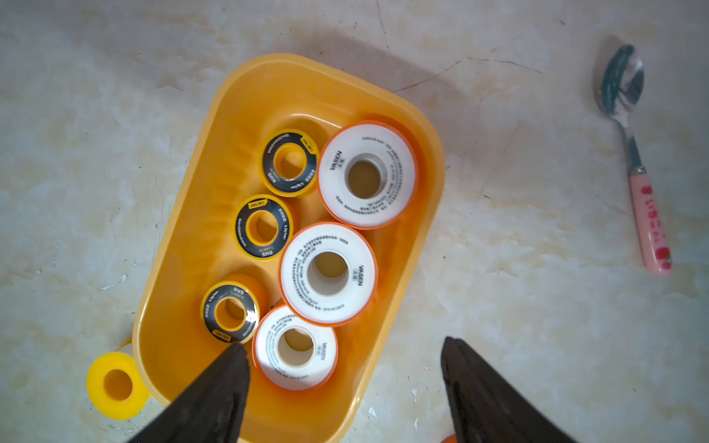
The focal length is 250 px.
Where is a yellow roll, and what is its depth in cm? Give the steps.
Location: (119, 394)
Edge pixels: (104, 354), (127, 418)
Size in the image = sqrt((127 - 104)^2 + (418 - 354)^2) = 68 px
True size ≈ 5.7 cm
Depth = focal length * true size / size in the image = 250 * 5.7 / 68 = 21.0 cm
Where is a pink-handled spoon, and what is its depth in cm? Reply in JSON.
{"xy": [624, 79], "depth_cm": 21.7}
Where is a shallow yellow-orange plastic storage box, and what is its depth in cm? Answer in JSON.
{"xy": [284, 91], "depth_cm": 19.7}
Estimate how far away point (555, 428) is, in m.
0.057
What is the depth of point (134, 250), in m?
0.242
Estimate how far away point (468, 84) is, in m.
0.225
